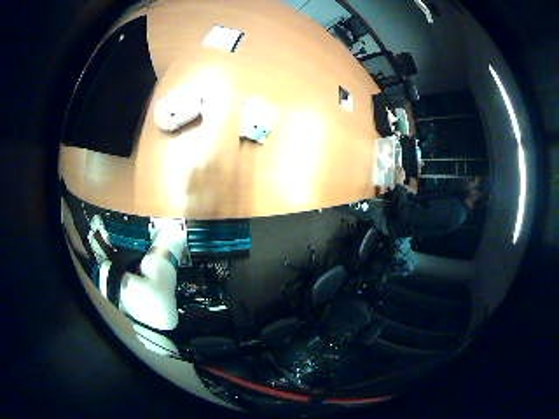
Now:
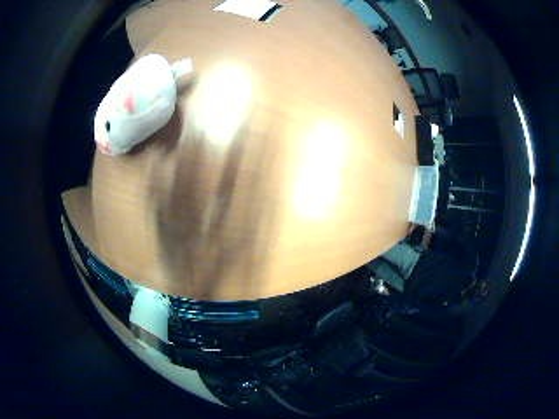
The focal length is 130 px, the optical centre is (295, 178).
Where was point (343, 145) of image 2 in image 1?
[290, 119]
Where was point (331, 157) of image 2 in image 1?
[281, 126]
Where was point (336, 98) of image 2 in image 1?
[283, 92]
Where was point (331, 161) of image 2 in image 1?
[282, 128]
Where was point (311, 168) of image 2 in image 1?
[269, 132]
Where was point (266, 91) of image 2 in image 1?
[241, 95]
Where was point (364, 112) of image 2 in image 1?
[307, 98]
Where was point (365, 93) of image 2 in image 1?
[309, 84]
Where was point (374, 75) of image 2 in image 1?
[320, 69]
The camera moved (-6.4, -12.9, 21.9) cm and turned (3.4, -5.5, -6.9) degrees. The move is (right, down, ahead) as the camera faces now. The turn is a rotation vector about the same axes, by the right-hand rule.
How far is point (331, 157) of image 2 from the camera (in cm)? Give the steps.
In image 1: (281, 126)
Lens distortion: small
With the camera's turn undone = (281, 126) rotated by (-3.4, 5.5, 6.9) degrees = (299, 134)
Parallax in x = 299 − 331 = -32 px
Pixels from centre = 299 − 295 = 4 px
Depth = (focal length × move right − pixels from centre × move ahead) / parallax = (130 × (-6.4) − 4 × 21.9) / (-32) = (-832 − 87.6) / (-32) = -919.6 / (-32) = 28.7 cm
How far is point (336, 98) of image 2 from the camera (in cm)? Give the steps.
In image 1: (283, 92)
Lens distortion: too large to triangulate
Depth ≈ 29.1 cm
